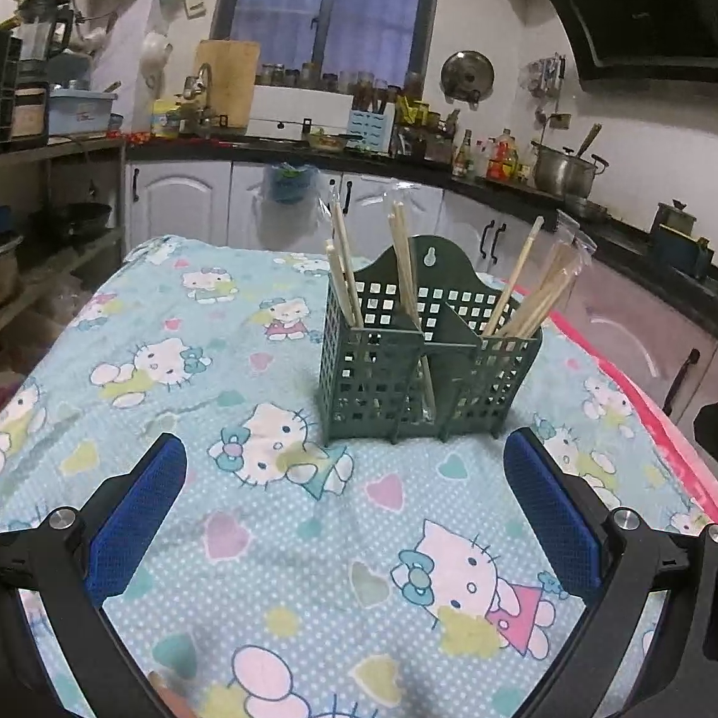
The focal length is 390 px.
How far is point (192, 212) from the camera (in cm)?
133.4
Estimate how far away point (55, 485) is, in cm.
20.8
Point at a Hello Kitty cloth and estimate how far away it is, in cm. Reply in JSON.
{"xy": [380, 587], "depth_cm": 19.7}
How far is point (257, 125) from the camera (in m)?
1.692
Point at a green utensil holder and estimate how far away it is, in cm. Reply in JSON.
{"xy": [373, 393], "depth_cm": 29.7}
